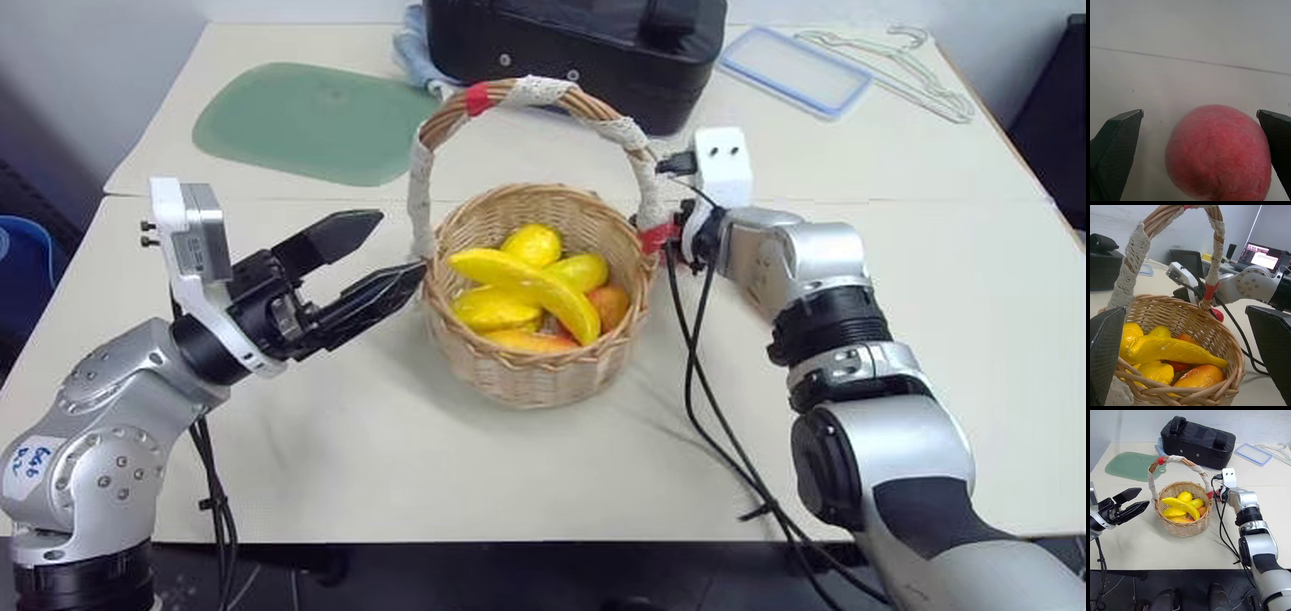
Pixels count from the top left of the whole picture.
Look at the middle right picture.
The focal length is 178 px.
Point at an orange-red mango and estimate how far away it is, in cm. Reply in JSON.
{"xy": [1199, 375], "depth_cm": 21.2}
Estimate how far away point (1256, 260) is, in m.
1.66
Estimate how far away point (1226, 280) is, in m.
0.32
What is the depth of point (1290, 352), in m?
0.07
